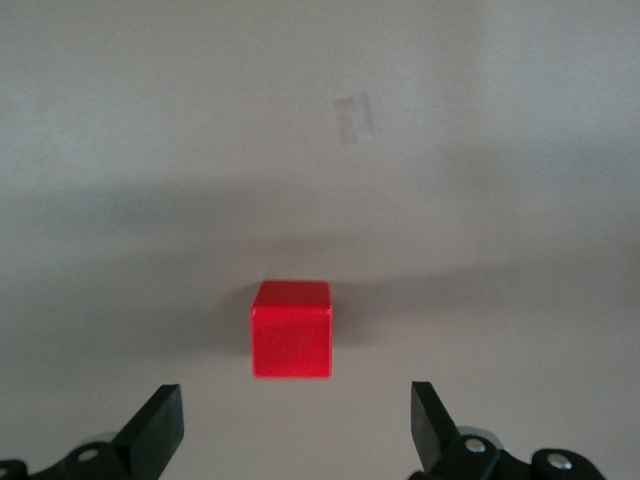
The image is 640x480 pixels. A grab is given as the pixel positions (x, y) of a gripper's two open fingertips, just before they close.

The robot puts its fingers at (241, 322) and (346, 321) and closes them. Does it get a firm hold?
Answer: Yes

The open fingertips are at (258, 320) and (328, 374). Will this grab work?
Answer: No

